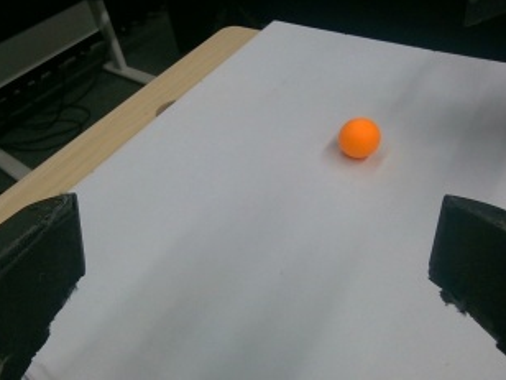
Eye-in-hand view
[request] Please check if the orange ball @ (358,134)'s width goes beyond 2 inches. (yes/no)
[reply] No
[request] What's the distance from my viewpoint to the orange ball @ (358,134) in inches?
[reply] Its depth is about 13.6 inches.
